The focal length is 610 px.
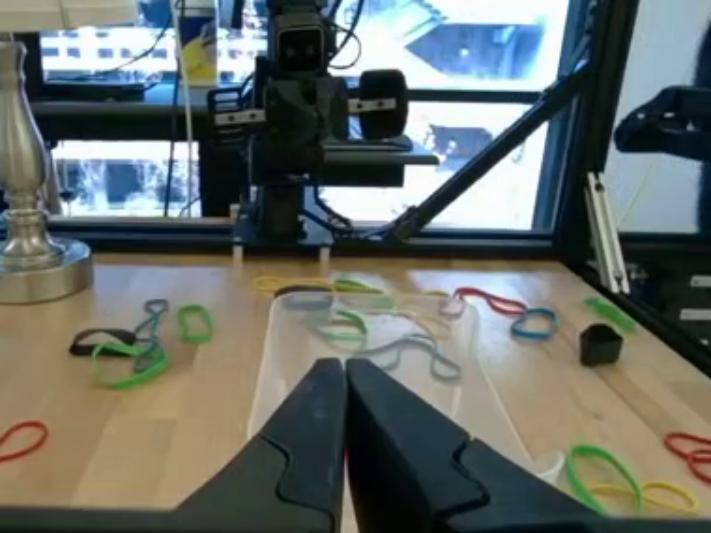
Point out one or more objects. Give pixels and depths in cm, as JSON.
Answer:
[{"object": "bin", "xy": [390, 341], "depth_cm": 55.1}]

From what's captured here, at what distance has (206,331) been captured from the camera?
0.539 meters

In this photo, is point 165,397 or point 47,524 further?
point 165,397

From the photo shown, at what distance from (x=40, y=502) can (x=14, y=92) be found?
1.354 ft

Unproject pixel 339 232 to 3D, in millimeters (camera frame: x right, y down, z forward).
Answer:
(-23, -43, 790)

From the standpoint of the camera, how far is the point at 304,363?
0.499 meters

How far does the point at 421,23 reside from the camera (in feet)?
8.980

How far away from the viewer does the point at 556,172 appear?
795 millimetres

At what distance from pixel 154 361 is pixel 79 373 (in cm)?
6.0

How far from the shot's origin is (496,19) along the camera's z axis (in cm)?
280.2

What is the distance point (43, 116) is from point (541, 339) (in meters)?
0.920

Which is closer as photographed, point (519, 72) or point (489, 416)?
point (489, 416)

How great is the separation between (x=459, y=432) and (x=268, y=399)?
38.0 centimetres

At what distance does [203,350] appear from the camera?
0.506 metres

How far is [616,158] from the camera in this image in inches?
32.16

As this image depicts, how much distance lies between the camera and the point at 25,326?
20.54 inches

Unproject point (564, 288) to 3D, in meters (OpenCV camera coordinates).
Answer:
(0.229, 0.026, 0.713)

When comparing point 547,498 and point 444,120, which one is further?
point 444,120
